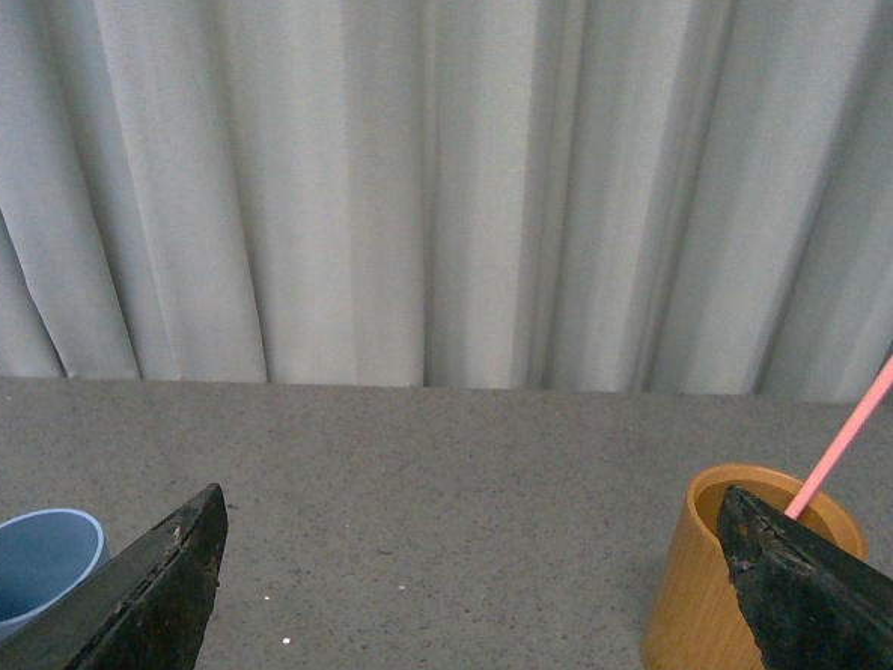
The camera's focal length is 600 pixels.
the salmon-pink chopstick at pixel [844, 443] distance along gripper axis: 15.7 cm
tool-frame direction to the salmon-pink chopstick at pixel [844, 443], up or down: down
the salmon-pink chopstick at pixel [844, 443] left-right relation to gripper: right
